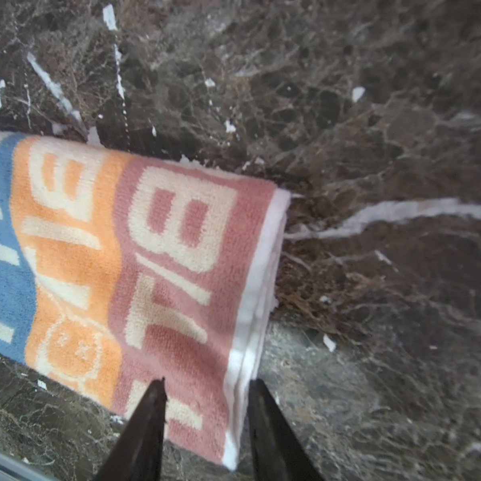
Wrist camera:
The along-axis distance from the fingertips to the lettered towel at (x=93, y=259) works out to 6 centimetres.
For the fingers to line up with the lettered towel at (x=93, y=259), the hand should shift 5 centimetres to the left.
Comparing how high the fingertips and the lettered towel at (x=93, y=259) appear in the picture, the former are lower.
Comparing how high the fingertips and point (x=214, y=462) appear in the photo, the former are higher.
